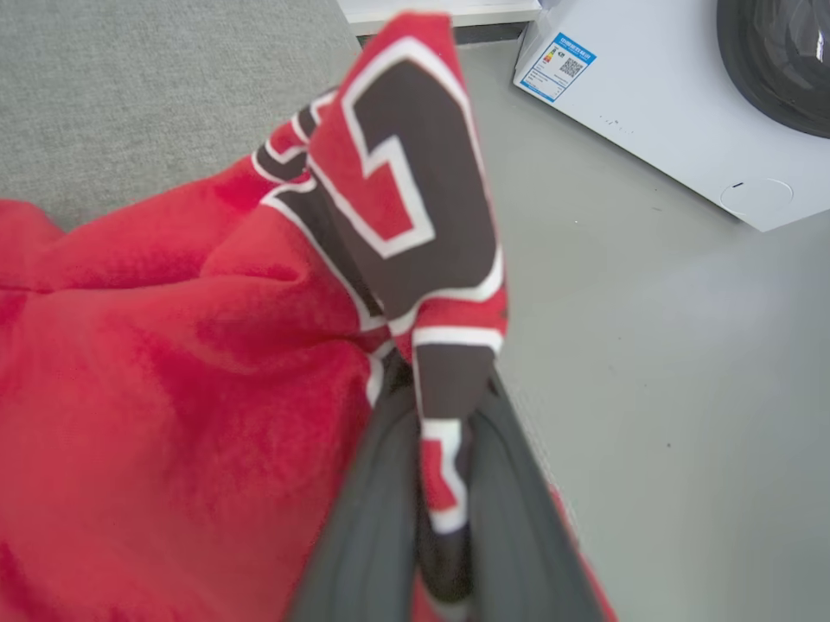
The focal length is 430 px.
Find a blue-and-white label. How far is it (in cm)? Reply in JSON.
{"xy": [564, 61], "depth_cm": 65.1}
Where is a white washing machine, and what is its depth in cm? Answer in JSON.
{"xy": [794, 102], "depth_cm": 53.1}
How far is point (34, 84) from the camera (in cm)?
14.7
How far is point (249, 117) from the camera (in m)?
0.178
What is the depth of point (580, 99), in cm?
70.1
